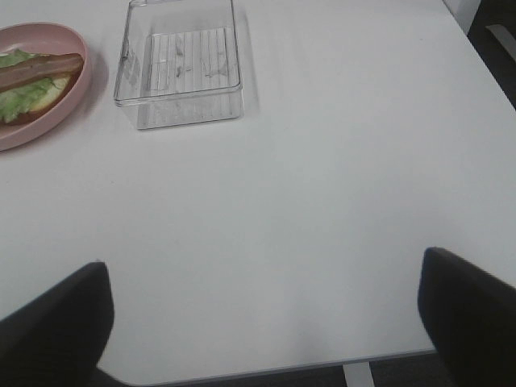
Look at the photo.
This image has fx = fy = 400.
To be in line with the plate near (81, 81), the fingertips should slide 192 millimeters to the left.
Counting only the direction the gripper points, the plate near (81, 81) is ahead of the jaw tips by 369 millimeters.
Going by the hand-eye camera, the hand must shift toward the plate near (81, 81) up.
